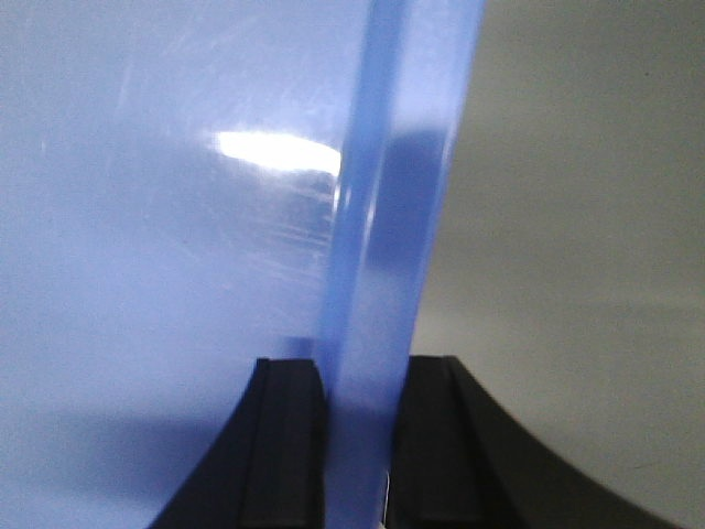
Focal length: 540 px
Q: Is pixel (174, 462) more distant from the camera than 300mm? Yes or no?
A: No.
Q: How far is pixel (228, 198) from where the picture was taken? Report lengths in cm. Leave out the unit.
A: 13.6
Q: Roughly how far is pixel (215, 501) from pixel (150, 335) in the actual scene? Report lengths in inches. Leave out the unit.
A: 3.1
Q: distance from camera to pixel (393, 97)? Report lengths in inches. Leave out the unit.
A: 4.2
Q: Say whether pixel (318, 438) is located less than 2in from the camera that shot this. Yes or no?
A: No.
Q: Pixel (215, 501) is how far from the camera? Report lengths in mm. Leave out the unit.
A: 70
